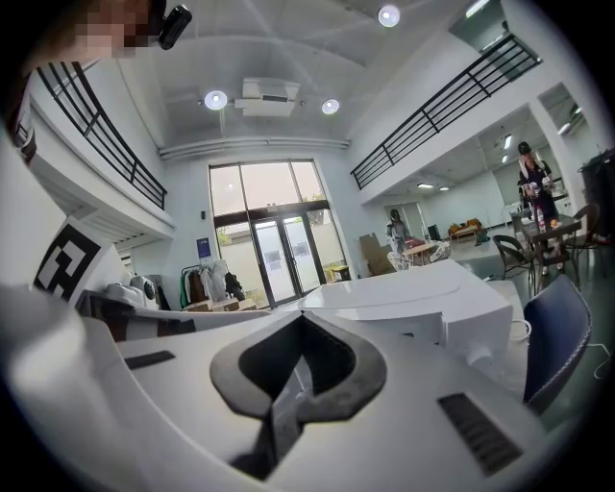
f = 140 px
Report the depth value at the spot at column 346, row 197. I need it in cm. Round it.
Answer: 455
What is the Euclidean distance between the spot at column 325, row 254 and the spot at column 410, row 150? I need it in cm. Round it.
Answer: 361
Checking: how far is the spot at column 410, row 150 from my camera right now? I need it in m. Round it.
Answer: 2.82
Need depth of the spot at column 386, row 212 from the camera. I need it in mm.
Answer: 4798
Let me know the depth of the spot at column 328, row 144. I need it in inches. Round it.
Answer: 177
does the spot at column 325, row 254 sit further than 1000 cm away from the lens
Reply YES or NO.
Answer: NO.
